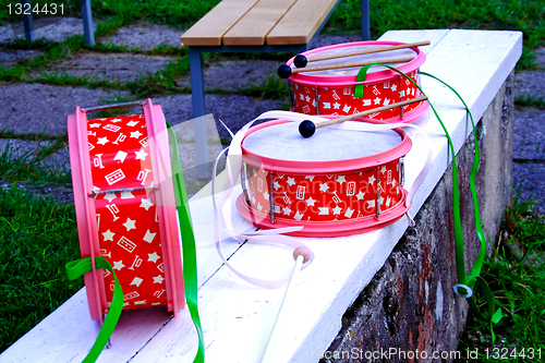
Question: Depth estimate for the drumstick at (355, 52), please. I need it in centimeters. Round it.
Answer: About 125 cm from the camera.

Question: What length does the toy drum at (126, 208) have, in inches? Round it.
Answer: Maybe 7 in.

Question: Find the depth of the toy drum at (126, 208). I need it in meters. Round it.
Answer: About 0.82 m.

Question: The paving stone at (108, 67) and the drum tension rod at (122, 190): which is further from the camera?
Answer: That would be the paving stone.

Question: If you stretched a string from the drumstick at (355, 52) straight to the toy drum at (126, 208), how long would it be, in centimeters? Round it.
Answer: Approximately 54 cm.

